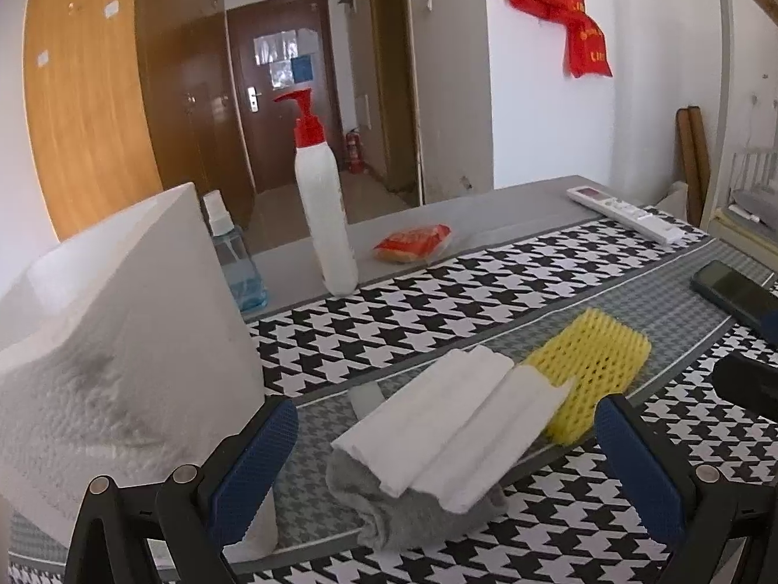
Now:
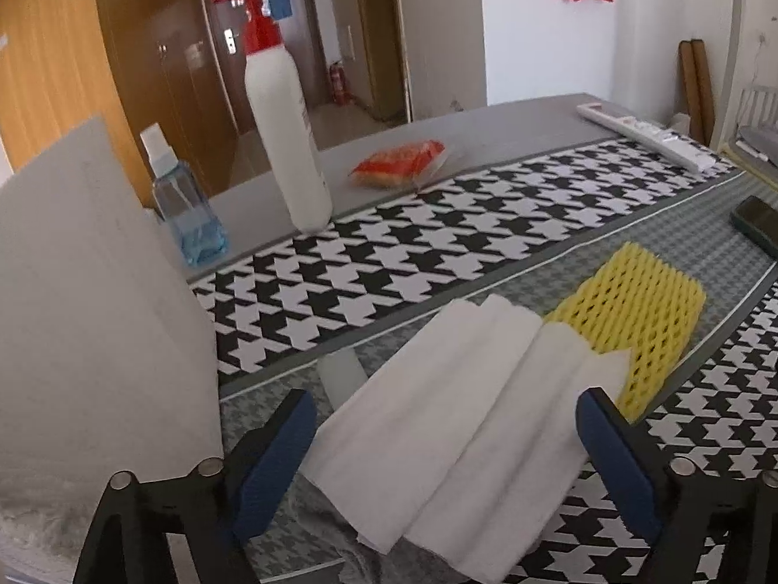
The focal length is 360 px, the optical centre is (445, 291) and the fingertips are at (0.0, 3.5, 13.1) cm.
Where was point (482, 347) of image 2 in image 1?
[469, 379]
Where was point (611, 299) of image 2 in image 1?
[571, 350]
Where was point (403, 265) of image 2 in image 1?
[415, 325]
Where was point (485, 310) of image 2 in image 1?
[472, 355]
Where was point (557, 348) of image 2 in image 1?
[523, 382]
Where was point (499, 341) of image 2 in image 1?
[481, 376]
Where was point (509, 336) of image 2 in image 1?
[487, 373]
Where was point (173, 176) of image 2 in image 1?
[228, 237]
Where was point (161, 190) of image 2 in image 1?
[216, 246]
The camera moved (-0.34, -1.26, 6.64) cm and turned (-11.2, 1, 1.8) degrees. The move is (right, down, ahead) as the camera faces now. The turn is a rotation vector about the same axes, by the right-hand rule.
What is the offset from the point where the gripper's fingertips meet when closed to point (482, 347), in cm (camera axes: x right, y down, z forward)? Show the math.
Same point in image 1: (469, 379)
Lens distortion: small
With the camera's turn undone = (469, 379) rotated by (11.2, -1, -1.8) degrees = (464, 306)
Disparity in y = 306 - 347 = -41 px
Pixels from centre = 306 - 291 = 15 px
Depth = (focal length * move down - pixels from centre * move ahead) / disparity = (360 * (-1.26) - 15 * 6.64) / (-41) = (-453.6 - 99.6) / (-41) = -553.2 / (-41) = 13.5 cm
Right of the camera = (x - centre x) * depth / focal length = (482 - 445) * 13.5 / 360 = 1.4 cm
Down from the camera = (y - centre y) * depth / focal length = (347 - 291) * 13.5 / 360 = 2.1 cm
From the fingertips = (right, down, depth) - fingertips = (1.4, 2.1, 13.5) - (0.0, 3.5, 13.1) = (1.4, -1.4, 0.4) cm
Is that point where the fingertips would close? maybe
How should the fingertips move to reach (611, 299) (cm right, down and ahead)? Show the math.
Same point in image 1: (571, 350)
Lens distortion: too large to triangulate
Depth ≈ 17.1 cm
Right of the camera ≈ 8.5 cm
Down from the camera ≈ 0.4 cm
From the fingertips = (right, down, depth) - fingertips = (8.5, 0.4, 17.1) - (0.0, 3.5, 13.1) = (8.5, -3.1, 4.0) cm
Is that point where the fingertips would close? no
